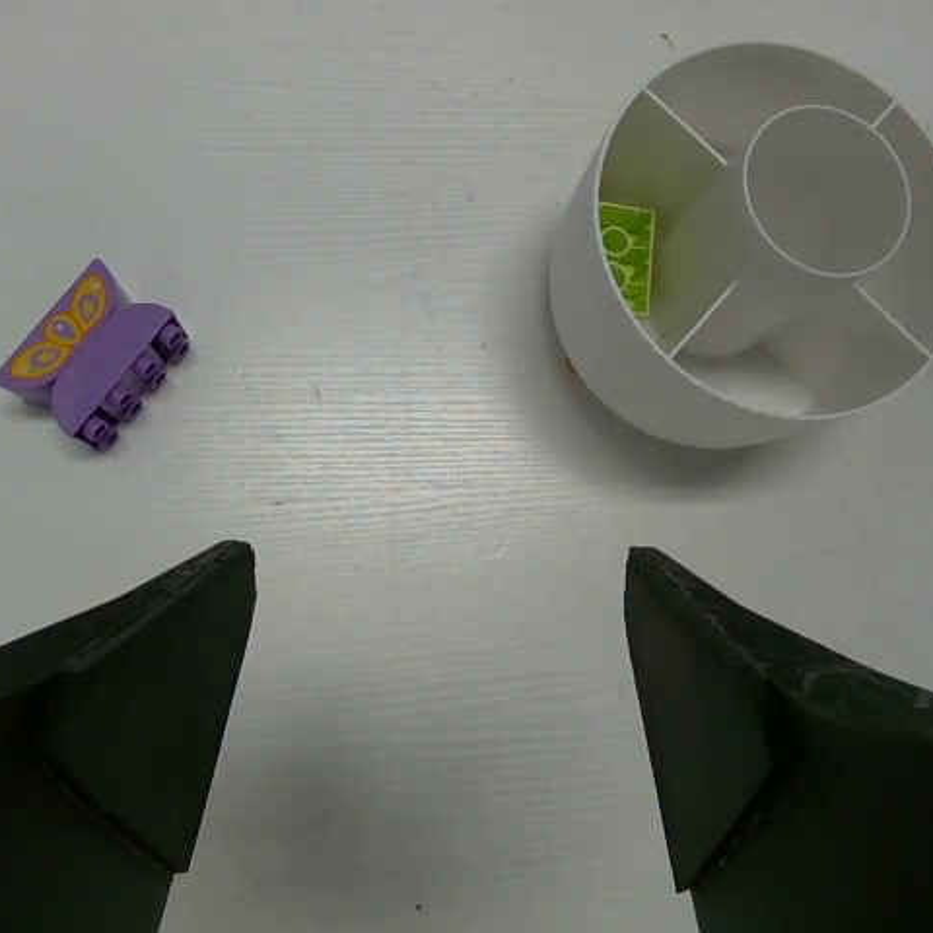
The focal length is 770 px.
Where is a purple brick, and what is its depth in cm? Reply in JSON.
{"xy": [100, 350], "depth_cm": 29.9}
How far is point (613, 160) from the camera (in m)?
0.295
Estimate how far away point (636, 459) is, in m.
0.357
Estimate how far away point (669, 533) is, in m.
0.354
